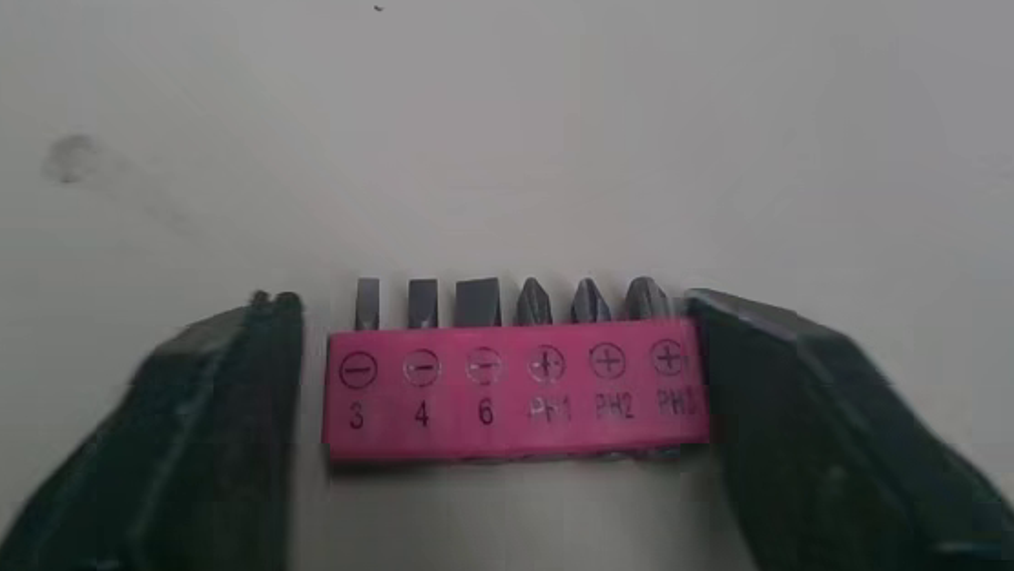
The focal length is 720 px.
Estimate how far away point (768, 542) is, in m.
0.076
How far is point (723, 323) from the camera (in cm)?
8.5
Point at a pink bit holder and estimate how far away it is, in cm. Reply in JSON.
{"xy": [518, 393], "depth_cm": 8.8}
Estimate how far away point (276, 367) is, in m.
0.084
